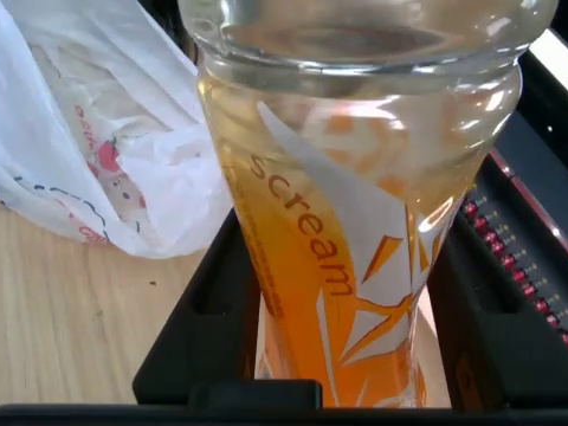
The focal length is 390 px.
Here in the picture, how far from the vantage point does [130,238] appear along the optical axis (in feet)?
0.795

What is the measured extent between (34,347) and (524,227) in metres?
2.125

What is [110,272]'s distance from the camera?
29.5 centimetres

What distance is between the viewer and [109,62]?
0.435 metres

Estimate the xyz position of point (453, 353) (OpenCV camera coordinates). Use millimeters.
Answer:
(39, 32, 85)

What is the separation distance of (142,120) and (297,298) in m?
0.404

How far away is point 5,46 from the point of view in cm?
24.6

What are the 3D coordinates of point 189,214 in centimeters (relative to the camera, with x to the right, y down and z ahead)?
(-6.3, 0.2, 27.0)

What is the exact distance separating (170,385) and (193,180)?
238 mm

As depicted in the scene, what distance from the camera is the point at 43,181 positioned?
0.234 meters

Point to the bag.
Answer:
(68, 130)

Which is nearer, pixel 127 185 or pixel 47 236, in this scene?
pixel 47 236

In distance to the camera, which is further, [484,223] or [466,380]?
[484,223]

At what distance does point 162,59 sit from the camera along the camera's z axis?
434 millimetres

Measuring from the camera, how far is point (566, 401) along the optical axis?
59mm

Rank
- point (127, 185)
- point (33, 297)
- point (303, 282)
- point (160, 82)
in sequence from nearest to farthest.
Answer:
point (303, 282) < point (33, 297) < point (127, 185) < point (160, 82)

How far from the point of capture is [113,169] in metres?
0.347

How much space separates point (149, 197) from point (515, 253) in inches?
80.27

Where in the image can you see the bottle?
(340,213)
